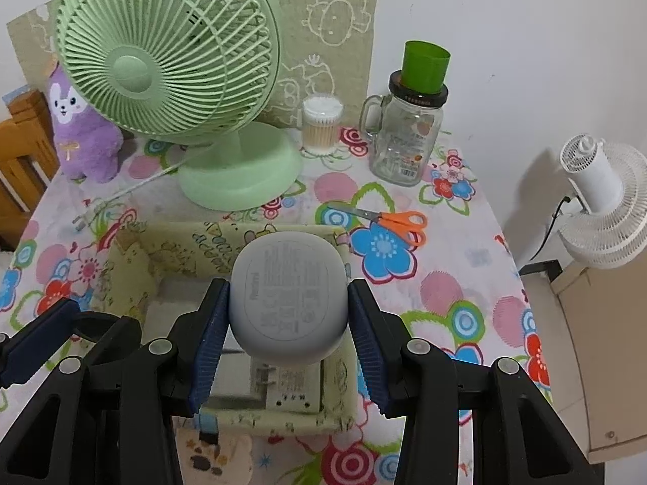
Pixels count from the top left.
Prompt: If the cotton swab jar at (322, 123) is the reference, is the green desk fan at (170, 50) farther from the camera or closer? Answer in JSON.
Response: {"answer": "closer"}

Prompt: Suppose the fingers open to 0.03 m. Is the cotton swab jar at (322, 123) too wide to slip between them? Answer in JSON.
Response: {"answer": true}

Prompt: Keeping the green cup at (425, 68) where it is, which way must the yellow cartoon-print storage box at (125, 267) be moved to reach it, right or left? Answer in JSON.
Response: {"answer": "right"}

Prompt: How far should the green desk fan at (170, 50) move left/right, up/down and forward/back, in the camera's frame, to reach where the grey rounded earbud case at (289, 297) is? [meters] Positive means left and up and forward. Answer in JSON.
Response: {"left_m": -0.082, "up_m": -0.142, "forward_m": -0.078}

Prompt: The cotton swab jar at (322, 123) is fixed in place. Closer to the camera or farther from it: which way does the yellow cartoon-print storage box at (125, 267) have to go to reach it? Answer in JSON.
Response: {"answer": "farther"}

